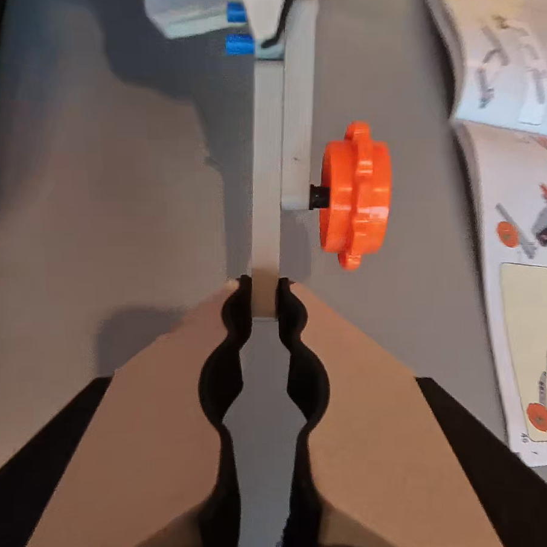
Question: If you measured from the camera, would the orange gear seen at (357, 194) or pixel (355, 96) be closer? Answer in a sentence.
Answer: When the orange gear seen at (357, 194) and pixel (355, 96) are compared by distance to the camera, the closer is the orange gear seen at (357, 194).

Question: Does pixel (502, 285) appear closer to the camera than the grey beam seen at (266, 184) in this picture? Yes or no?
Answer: No.

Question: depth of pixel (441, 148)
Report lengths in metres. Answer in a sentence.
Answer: The camera sees pixel (441, 148) at a depth of 0.276 metres.

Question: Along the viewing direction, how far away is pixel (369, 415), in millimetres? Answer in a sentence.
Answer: The range from the camera to pixel (369, 415) is 84 millimetres.

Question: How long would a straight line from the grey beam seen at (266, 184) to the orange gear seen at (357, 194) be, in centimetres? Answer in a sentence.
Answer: The grey beam seen at (266, 184) and the orange gear seen at (357, 194) are 2.6 centimetres apart.

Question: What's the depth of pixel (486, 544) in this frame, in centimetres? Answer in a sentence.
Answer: Pixel (486, 544) sits 6.2 centimetres from the camera.

